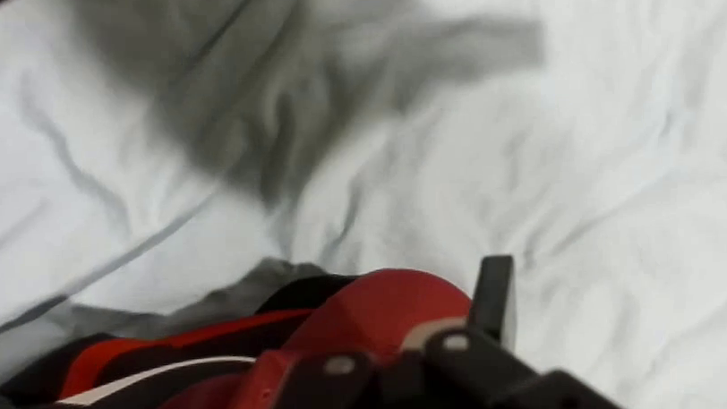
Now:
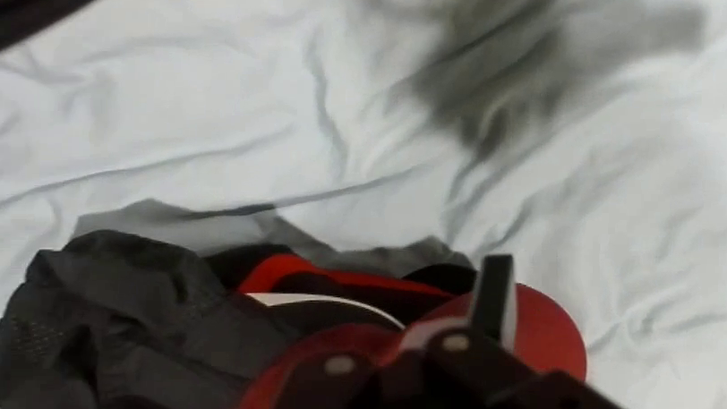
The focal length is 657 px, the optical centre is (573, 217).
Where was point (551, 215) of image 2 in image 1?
[384, 187]
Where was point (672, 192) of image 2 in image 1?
[498, 118]
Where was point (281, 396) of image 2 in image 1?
on the gripper
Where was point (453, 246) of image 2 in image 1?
[294, 259]
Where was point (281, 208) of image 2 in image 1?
[75, 295]
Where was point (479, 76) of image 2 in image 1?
[240, 69]
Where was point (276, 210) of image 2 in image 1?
[69, 300]
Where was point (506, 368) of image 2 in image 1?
on the gripper
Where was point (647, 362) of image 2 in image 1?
[543, 295]
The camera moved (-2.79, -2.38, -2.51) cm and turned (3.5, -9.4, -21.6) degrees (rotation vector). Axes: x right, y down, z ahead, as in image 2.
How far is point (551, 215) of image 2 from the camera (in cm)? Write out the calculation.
Same point in image 1: (384, 187)
Lens distortion: small
With the camera's turn undone = (384, 187) rotated by (-3.5, 9.4, 21.6) degrees = (510, 181)
Parallax in x = 510 − 551 = -41 px
Pixels from centre = 510 − 573 = -63 px
Depth = (focal length × move right − pixels from centre × move ahead) / parallax = (657 × (-2.79) − (-63) × (-2.51)) / (-41) = (-1833.03 − 158.13) / (-41) = -1991.16 / (-41) = 48.6 cm
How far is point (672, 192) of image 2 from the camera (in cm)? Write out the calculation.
Same point in image 1: (498, 118)
Lens distortion: small
With the camera's turn undone = (498, 118) rotated by (-3.5, 9.4, 21.6) degrees = (638, 158)
Parallax in x = 638 − 672 = -34 px
Pixels from centre = 638 − 573 = 65 px
Depth = (focal length × move right − pixels from centre × move ahead) / parallax = (657 × (-2.79) − 65 × (-2.51)) / (-34) = (-1833.03 − (-163.15)) / (-34) = -1669.88 / (-34) = 49.1 cm
